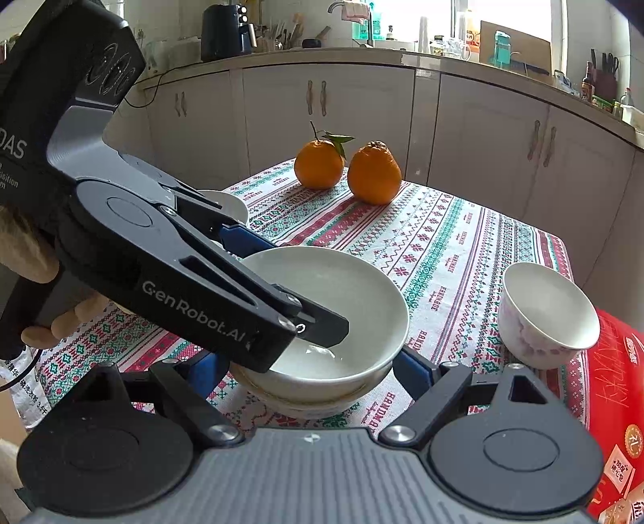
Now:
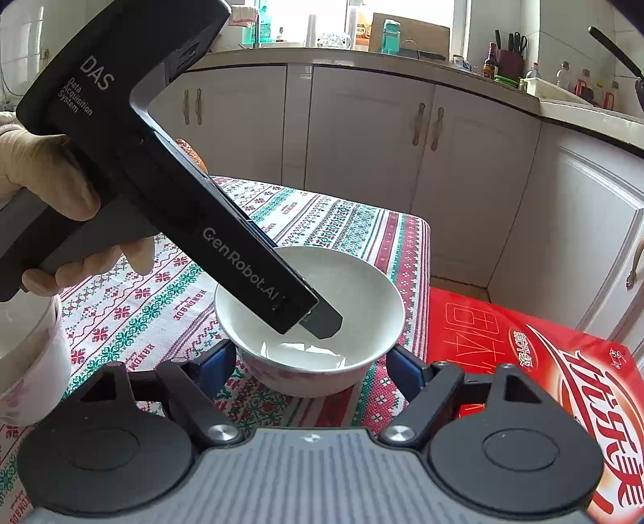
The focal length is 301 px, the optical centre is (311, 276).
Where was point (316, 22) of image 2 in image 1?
[427, 25]
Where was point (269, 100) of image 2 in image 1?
[397, 100]
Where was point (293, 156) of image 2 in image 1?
[418, 157]
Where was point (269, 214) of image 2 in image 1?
[457, 223]
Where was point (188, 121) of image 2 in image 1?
[311, 111]
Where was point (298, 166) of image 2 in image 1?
[422, 166]
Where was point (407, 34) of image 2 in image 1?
[514, 46]
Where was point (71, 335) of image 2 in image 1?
hidden
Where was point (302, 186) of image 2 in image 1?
[424, 186]
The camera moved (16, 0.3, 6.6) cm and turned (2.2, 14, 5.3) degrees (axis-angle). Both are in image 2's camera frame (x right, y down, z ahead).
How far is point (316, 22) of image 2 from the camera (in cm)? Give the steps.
Same point in image 1: (427, 25)
Lens distortion: too large to triangulate
Estimated depth: about 100.4 cm
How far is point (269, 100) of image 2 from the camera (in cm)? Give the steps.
Same point in image 1: (397, 100)
Lens distortion: too large to triangulate
Estimated depth: about 88.2 cm
